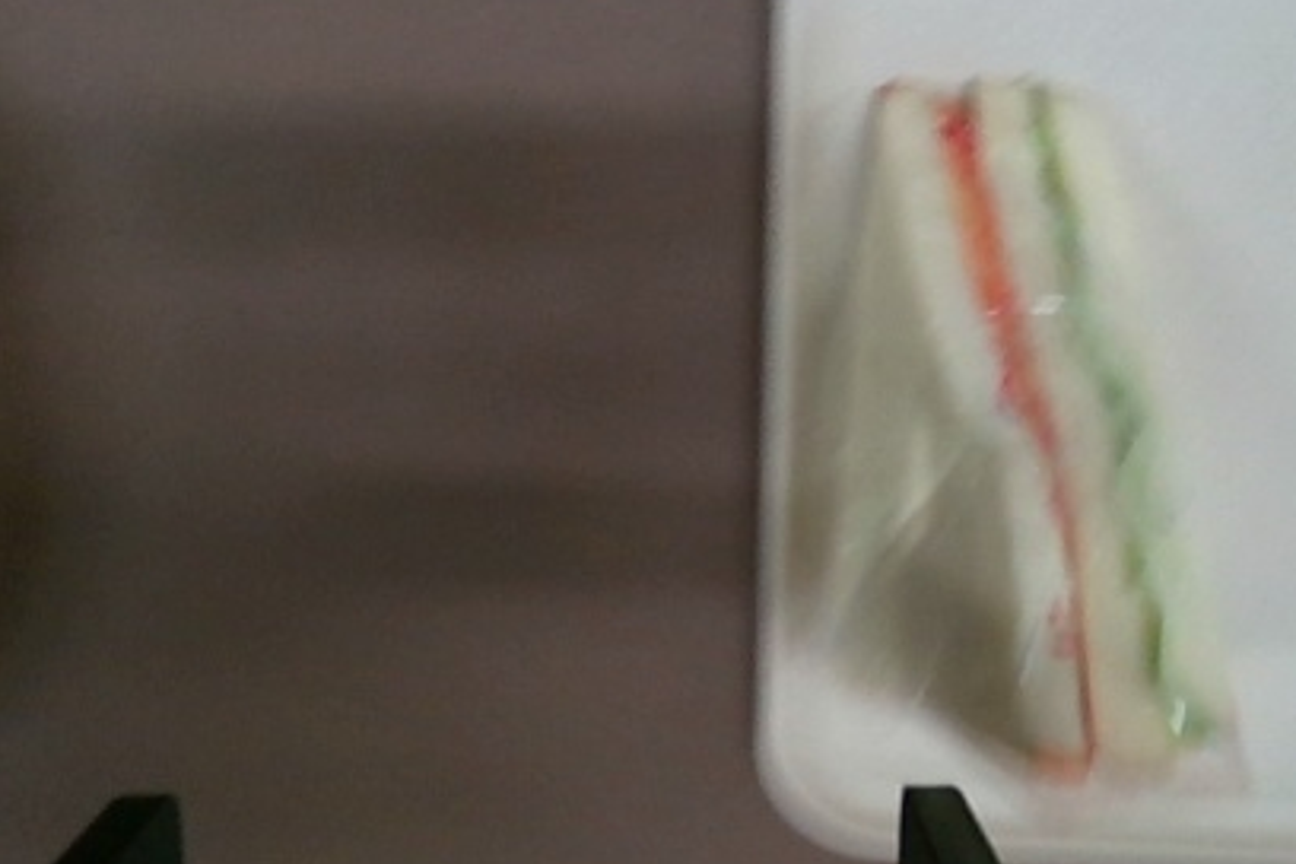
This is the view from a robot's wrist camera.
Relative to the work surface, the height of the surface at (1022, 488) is 2 centimetres.
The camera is 29 centimetres above the work surface.
